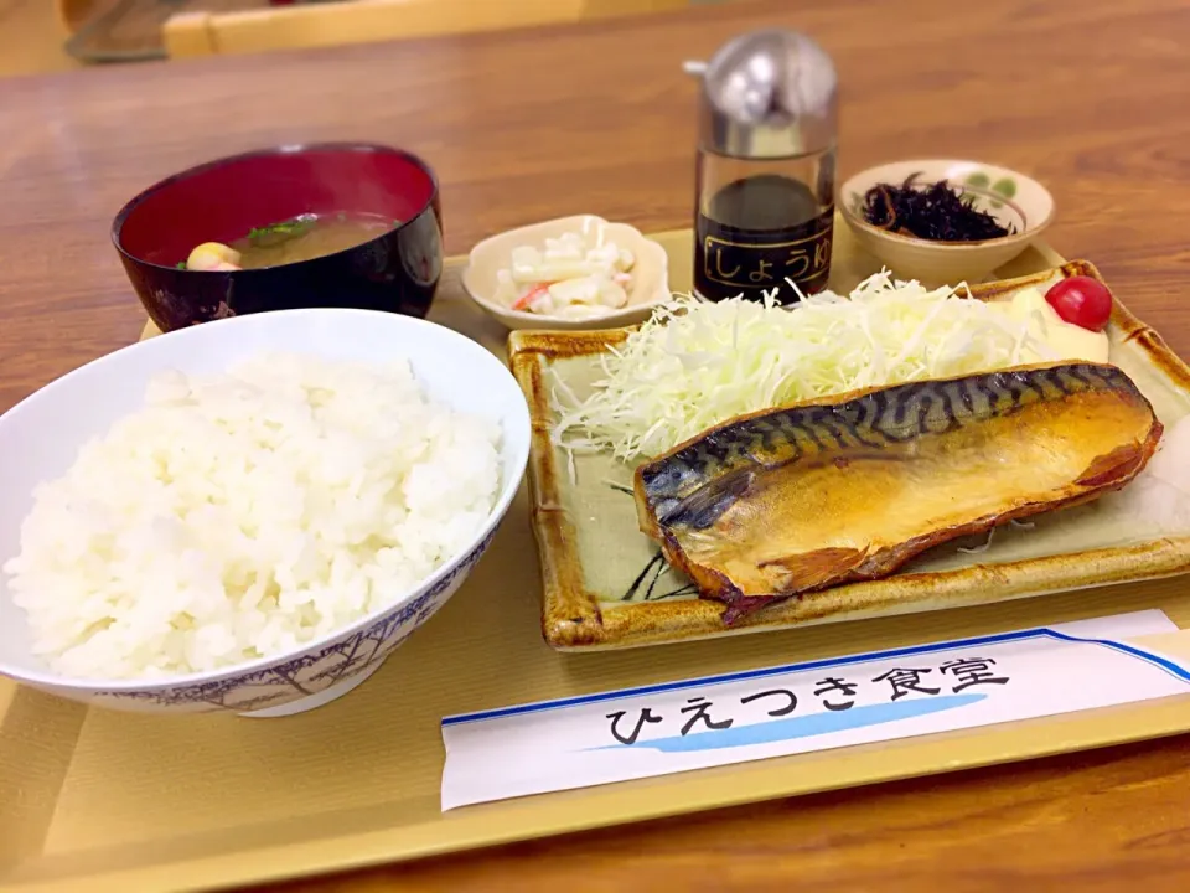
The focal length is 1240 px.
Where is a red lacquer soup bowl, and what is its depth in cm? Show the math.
Pixel: (270, 215)
Endpoints: (117, 247), (439, 220)
Size in the image = √((439 − 117)² + (247 − 220)²) = 323 px
Real size ≈ 12.0 cm
Depth = focal length × real size ÷ size in the image = 1240 × 12.0 ÷ 323 = 46.1 cm
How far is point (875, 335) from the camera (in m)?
0.435
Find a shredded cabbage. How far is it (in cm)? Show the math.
Pixel: (779, 360)
Endpoints: (555, 404), (1024, 323)
Size in the image = √((1024 − 555)² + (404 − 323)²) = 476 px
Real size ≈ 16.5 cm
Depth = focal length × real size ÷ size in the image = 1240 × 16.5 ÷ 476 = 43.0 cm
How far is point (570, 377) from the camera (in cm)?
44.4
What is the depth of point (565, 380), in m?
0.443
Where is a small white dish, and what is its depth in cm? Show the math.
Pixel: (951, 256)
Endpoints: (847, 221), (1053, 216)
Size in the image = √((1053 − 847)² + (221 − 216)²) = 206 px
Real size ≈ 8.1 cm
Depth = focal length × real size ÷ size in the image = 1240 × 8.1 ÷ 206 = 48.8 cm
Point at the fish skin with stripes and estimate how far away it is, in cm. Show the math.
Pixel: (886, 478)
Endpoints: (648, 533), (1154, 414)
Size in the image = √((1154 − 648)² + (533 − 414)²) = 520 px
Real size ≈ 15.7 cm
Depth = focal length × real size ÷ size in the image = 1240 × 15.7 ÷ 520 = 37.4 cm
